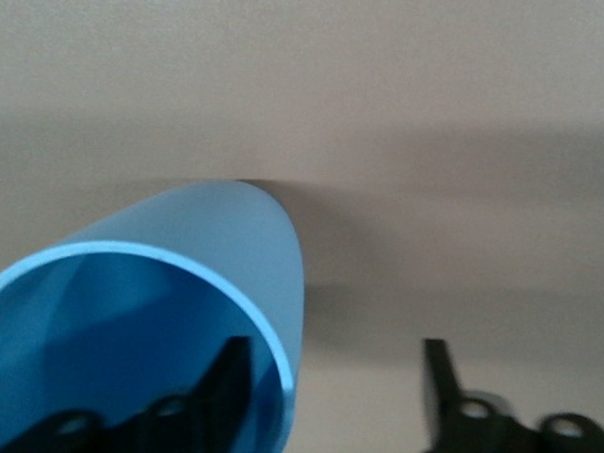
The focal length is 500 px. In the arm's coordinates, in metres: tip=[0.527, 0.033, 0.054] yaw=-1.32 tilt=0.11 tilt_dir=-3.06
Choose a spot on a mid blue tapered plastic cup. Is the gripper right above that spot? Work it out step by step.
Mid blue tapered plastic cup: at (107, 322)
Where the gripper would land: (349, 287)
Error right in the image ≈ -0.082 m
Error up in the image ≈ 0.011 m (as if seen from straight overhead; perspective puts the point's pixel below the landing spot)
Image right, in the arm's axes = (cos(yaw), sin(yaw)) = (cos(-1.32), sin(-1.32)) = (0.248, -0.969)
Image up, in the arm's axes = (-sin(yaw), cos(yaw)) = (0.969, 0.248)
Move = error right × image right + error up × image up = -0.082 × (0.248, -0.969) + 0.011 × (0.969, 0.248) = (-0.010, 0.082) m
New position = tip + move = (0.527, 0.033) + (-0.010, 0.082) = (0.517, 0.115) m
Distance to move = √((-0.010)² + 0.082²) = 0.083 m
Lined up (within 0.02 m)? 0.083 ≥ 0.02, so no
